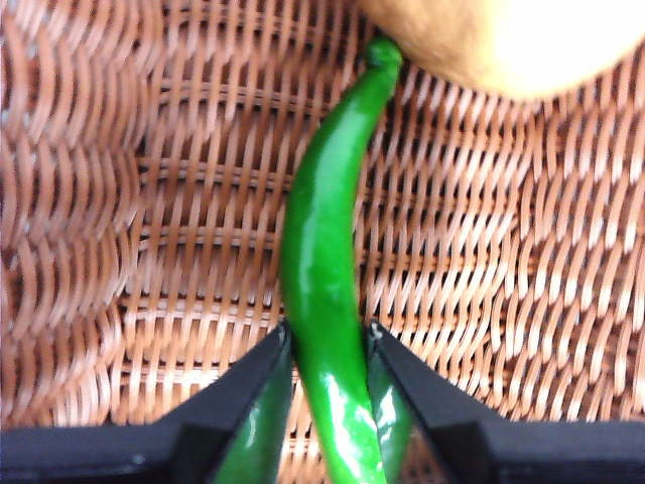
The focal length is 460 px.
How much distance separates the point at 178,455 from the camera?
7.4cm

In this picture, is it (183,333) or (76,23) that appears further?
(183,333)

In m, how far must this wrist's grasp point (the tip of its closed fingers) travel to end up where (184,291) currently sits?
0.048

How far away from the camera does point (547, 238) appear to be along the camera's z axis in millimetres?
158

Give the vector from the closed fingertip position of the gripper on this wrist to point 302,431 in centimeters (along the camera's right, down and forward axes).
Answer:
(-0.9, 3.8, 2.6)

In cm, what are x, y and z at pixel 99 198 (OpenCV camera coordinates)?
(-6.0, -1.2, 12.0)

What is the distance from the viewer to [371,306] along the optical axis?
157mm

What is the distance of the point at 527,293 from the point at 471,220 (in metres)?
0.033

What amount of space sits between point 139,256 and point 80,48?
0.193ft

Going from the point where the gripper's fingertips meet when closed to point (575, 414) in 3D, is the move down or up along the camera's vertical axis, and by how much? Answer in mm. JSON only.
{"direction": "down", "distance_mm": 29}

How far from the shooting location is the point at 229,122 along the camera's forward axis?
140 mm

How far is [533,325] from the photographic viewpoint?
0.160 metres

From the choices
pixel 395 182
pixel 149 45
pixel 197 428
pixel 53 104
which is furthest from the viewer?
pixel 395 182

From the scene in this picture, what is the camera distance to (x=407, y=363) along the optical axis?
3.94 inches

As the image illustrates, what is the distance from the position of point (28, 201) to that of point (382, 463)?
9.8cm

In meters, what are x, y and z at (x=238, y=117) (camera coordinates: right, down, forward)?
(-0.028, -0.039, 0.141)

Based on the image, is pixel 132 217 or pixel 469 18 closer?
pixel 469 18

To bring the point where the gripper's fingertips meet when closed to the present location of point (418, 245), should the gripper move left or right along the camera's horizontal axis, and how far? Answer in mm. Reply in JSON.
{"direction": "right", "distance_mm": 31}

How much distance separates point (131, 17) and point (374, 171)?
8.3cm

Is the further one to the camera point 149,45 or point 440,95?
point 440,95

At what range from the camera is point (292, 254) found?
11.5 cm

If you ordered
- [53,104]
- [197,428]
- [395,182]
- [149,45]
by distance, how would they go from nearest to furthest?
[197,428]
[53,104]
[149,45]
[395,182]

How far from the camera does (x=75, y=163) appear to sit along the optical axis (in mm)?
112

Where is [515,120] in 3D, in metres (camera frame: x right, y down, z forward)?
(0.064, -0.042, 0.160)

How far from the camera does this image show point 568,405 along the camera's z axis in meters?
0.152

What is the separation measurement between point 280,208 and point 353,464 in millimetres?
77

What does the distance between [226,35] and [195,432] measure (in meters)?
0.111
